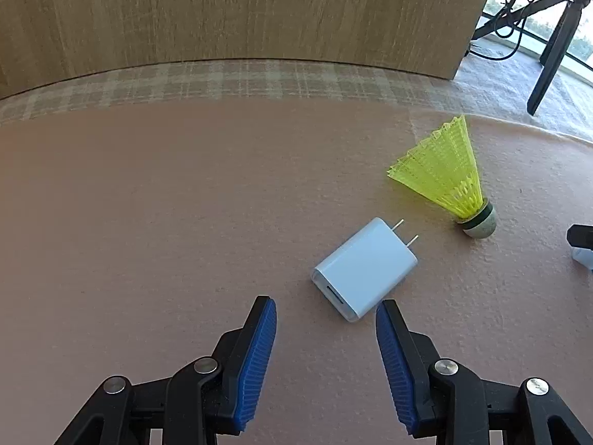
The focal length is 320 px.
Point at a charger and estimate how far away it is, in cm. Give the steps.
Pixel: (356, 276)
Opposite edges: (329, 300), (400, 239)
Span in pixels = sqrt((400 - 329)**2 + (300 - 239)**2) = 94 px
Real span ~ 5.0 cm
Distance = focal length * real span / span in pixels = 320 * 5.0 / 94 = 17.0 cm
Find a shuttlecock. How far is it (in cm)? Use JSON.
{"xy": [440, 167], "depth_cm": 17.4}
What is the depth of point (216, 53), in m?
0.229
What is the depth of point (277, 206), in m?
0.189
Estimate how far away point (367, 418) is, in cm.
14.6
